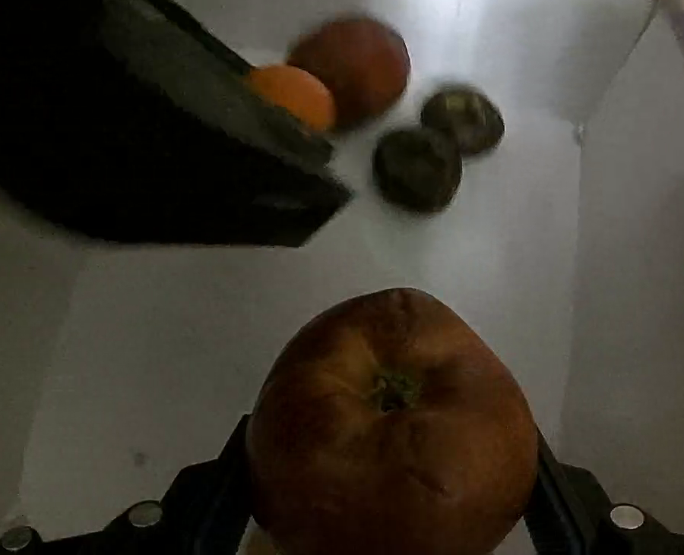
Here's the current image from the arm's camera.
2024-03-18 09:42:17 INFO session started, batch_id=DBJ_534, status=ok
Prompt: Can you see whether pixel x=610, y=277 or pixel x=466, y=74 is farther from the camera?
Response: pixel x=466, y=74

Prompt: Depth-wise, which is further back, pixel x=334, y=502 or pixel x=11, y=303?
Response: pixel x=11, y=303

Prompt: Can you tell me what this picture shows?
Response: A gripper holds a round reddish-brown item above a pale bin containing a few other rounded items, with a large black object reaching in from the upper left.

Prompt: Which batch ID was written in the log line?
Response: The batch ID is DBJ_534.

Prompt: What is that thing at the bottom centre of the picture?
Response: It is a round, reddish-brown fruit that looks like a tomato or an apple, with a greenish spot in the middle.

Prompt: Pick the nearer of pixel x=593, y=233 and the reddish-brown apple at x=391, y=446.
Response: reddish-brown apple at x=391, y=446

